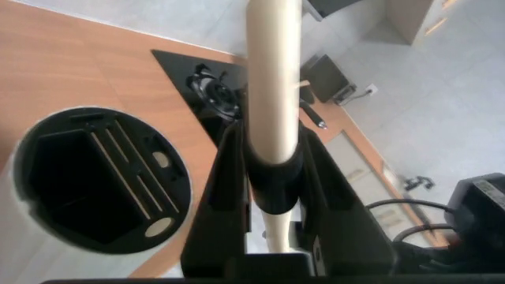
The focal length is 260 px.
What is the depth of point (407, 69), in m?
1.59
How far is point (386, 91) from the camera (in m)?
1.66
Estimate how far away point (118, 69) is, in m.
0.55
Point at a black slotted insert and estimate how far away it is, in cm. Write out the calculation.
Location: (103, 181)
Edges: (20, 145), (186, 216)
Apparent size = √((186 - 20)² + (216 - 145)²) = 181 px
Physical size ≈ 12.7 cm
Distance = focal length · physical size / apparent size = 260 · 12.7 / 181 = 18.2 cm
